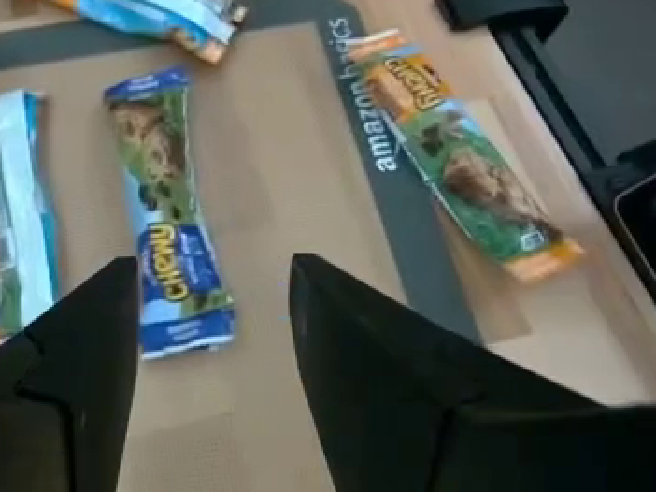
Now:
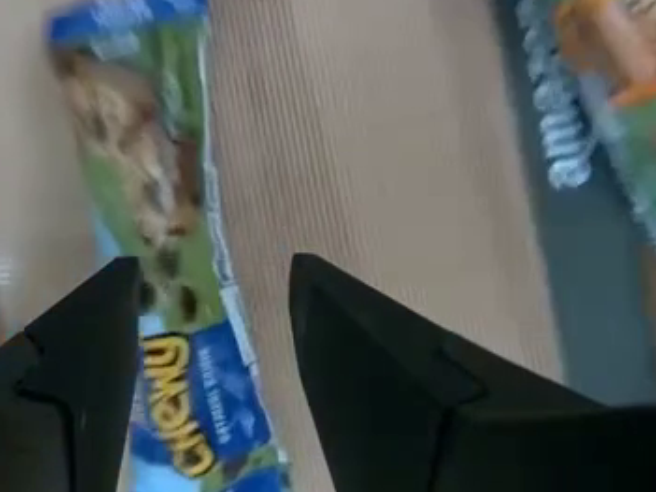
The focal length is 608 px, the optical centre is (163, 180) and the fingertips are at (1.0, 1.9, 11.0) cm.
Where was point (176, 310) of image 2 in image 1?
[168, 213]
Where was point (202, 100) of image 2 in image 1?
[184, 121]
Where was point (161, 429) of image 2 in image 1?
[158, 272]
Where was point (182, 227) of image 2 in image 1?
[172, 174]
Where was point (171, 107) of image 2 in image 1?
[167, 121]
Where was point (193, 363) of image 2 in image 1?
[177, 240]
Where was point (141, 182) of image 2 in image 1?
[151, 150]
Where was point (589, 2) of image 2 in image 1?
[376, 75]
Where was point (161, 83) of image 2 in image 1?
[163, 110]
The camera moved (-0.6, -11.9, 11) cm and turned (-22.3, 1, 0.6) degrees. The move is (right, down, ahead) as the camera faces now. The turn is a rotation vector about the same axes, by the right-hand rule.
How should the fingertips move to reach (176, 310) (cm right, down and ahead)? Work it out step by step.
Match in image 1: (168, 213)
Lens distortion: small
Without the rotation = (168, 213) rotated by (22.3, -1, -0.6) degrees = (156, -32)
Parallax in y = -32 − 310 = -342 px
Pixels from centre = -32 − 180 = -212 px
Depth = (focal length × move down − pixels from centre × move ahead) ÷ parallax = (608 × (-11.9) − (-212) × 11) ÷ (-342) = (-7235.2 − (-2332)) ÷ (-342) = -4903.2 ÷ (-342) = 14.3 cm
Right of the camera = (x − centre x) × depth ÷ focal length = (176 − 163) × 14.3 ÷ 608 = 0.3 cm
Down from the camera = (y − centre y) × depth ÷ focal length = (310 − 180) × 14.3 ÷ 608 = 3.1 cm
From the fingertips = (right, down, depth) − fingertips = (0.3, 3.1, 14.3) − (1.0, 1.9, 11.0) = (-0.7, 1.2, 3.3) cm
Between the fingers? no
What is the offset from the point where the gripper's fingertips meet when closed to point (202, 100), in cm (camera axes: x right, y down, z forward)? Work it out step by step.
Match in image 1: (184, 121)
Lens distortion: small
Without the rotation = (184, 121) rotated by (22.3, -1, -0.6) degrees = (173, -141)
Parallax in y = -141 − 100 = -241 px
Pixels from centre = -141 − 180 = -321 px
Depth = (focal length × move down − pixels from centre × move ahead) ÷ parallax = (608 × (-11.9) − (-321) × 11) ÷ (-241) = (-7235.2 − (-3531)) ÷ (-241) = -3704.2 ÷ (-241) = 15.4 cm
Right of the camera = (x − centre x) × depth ÷ focal length = (202 − 163) × 15.4 ÷ 608 = 1.0 cm
Down from the camera = (y − centre y) × depth ÷ focal length = (100 − 180) × 15.4 ÷ 608 = -2.0 cm
From the fingertips = (right, down, depth) − fingertips = (1.0, -2.0, 15.4) − (1.0, 1.9, 11.0) = (0.0, -3.9, 4.4) cm
Between the fingers? no
